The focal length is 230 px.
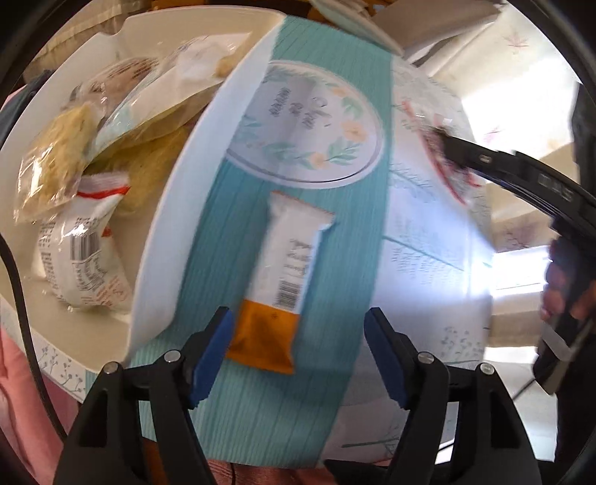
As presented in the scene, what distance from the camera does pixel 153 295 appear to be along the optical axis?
10.9 centimetres

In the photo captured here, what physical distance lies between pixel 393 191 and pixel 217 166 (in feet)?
0.618

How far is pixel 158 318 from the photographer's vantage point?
0.125 metres

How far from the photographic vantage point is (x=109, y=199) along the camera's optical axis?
4.42 inches

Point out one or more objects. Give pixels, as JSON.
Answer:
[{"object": "white barcoded packet", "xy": [82, 268]}]

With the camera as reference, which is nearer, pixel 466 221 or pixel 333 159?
pixel 333 159

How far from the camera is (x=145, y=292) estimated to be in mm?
96

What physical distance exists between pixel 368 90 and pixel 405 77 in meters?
0.149

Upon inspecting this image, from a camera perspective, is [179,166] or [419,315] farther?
[419,315]

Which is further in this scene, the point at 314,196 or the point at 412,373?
the point at 314,196

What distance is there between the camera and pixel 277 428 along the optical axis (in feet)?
0.546

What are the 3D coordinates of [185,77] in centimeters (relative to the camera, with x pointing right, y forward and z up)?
(-7.0, 9.9, 11.0)

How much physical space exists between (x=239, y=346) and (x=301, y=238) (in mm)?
101

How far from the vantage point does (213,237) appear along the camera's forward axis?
18.5cm

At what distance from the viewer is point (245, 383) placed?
0.169 metres

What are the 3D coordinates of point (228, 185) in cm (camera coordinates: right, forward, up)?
(-6.2, 19.6, 6.2)

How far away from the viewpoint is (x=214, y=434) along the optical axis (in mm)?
151

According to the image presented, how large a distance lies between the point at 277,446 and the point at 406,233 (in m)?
0.260
